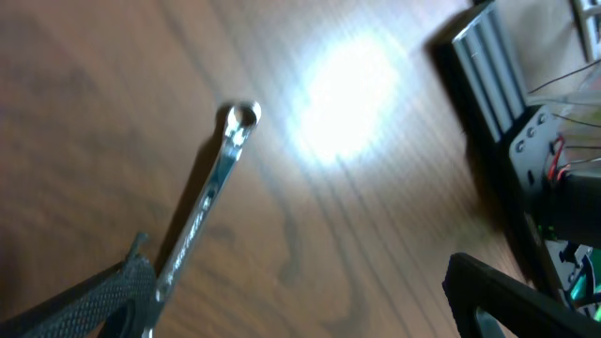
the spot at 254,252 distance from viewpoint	192 mm
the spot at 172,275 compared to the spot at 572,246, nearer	the spot at 172,275
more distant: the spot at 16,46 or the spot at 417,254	the spot at 417,254
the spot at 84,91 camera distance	146 mm
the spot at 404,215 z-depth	244 mm
